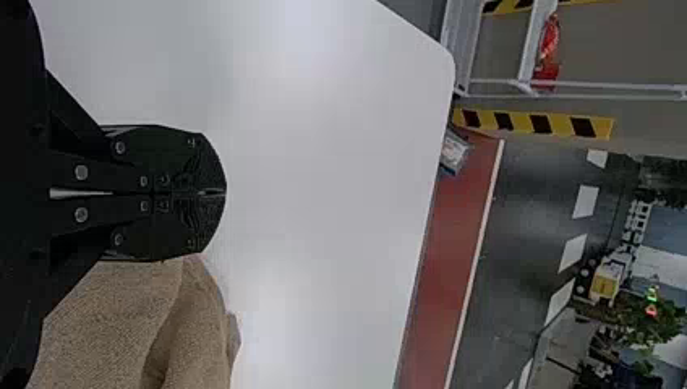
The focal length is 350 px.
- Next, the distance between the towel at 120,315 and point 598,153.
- My estimate is 7.52 metres.
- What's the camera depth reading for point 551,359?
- 6.21 metres or so.
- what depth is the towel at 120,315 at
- Roughly 0.23 metres from the viewpoint.
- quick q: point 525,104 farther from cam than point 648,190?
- Nope
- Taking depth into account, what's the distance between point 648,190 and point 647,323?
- Close to 6.74 metres.
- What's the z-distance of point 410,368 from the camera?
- It's about 2.44 metres away.
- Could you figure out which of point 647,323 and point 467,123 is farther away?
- Looks like point 647,323.
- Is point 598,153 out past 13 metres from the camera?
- Nope
